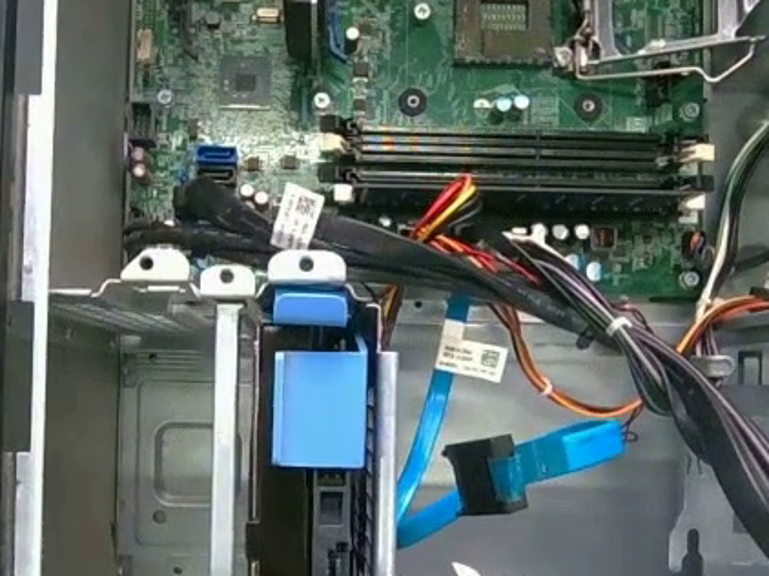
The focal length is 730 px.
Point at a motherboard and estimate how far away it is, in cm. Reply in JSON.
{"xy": [365, 62], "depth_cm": 30.5}
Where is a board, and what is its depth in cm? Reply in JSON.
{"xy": [219, 81], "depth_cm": 30.7}
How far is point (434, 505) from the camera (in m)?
0.220
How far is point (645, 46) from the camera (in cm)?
29.4
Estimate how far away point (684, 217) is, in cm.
30.6
